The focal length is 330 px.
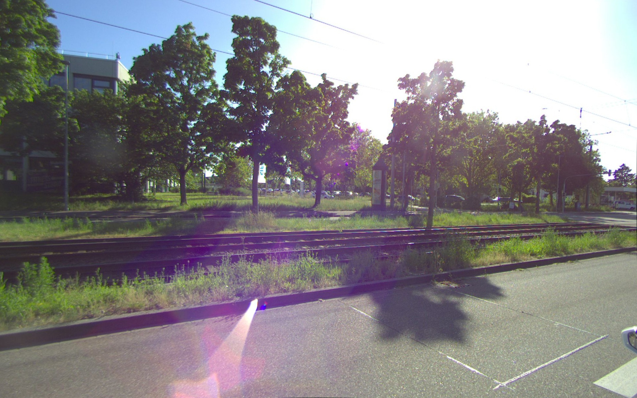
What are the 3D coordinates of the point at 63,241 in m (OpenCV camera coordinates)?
(-7.50, 1.14, 9.52)

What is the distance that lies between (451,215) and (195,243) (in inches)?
646

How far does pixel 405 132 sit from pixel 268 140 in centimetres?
952

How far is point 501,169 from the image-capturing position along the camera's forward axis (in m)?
51.1

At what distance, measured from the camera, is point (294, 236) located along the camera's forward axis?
12.3 metres

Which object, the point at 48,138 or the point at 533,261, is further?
the point at 48,138

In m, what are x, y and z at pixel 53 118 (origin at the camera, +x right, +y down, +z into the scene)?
(-14.79, -4.42, 18.04)

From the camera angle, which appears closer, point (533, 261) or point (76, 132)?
point (533, 261)

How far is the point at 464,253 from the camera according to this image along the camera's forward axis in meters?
7.57

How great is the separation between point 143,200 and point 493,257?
2773 cm

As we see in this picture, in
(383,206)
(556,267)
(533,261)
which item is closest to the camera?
(556,267)

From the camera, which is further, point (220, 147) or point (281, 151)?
point (220, 147)

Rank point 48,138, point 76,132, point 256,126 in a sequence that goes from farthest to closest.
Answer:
point 76,132
point 48,138
point 256,126

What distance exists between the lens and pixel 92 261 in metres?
7.37

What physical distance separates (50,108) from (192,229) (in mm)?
14178

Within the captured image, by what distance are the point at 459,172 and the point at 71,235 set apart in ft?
184

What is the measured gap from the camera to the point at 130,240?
9.66m

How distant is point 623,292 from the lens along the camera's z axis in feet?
18.4

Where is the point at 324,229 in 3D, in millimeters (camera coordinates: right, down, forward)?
(172, 1150, 13982)

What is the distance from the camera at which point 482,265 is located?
7017mm

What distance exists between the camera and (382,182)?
33548mm

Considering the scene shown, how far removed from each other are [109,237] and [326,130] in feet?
31.9

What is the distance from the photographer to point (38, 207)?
1963 cm
